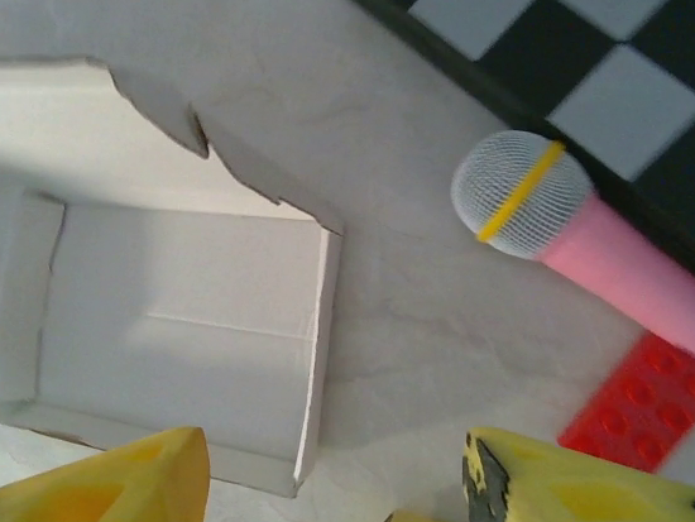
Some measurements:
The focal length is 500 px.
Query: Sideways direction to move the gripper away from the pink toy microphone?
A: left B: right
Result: A
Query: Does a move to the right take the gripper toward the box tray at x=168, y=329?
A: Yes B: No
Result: B
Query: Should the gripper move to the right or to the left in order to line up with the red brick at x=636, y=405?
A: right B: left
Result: A
